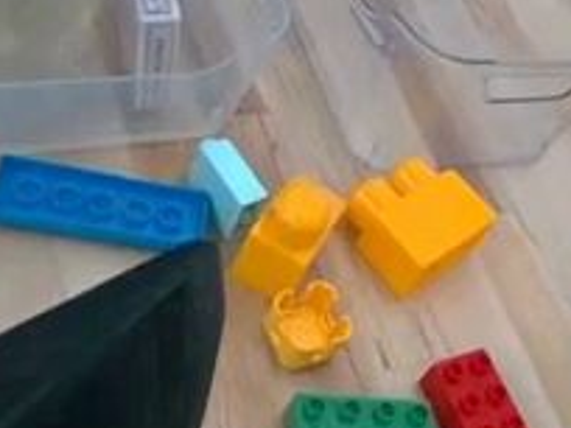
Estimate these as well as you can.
Checking: how far is the surface at (20, 239) from my camera right now? In inches, please. Format: JSON -> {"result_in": 17.3}
Camera-to-surface at (169, 82) range? In inches, please. Format: JSON -> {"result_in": 17.9}
The surface at (513, 34) or the surface at (426, 172): which one is farther away from the camera? Format: JSON -> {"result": "surface at (513, 34)"}
Could you estimate how far the surface at (211, 202) is from the camera? In inches, please. Format: JSON -> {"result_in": 18.2}
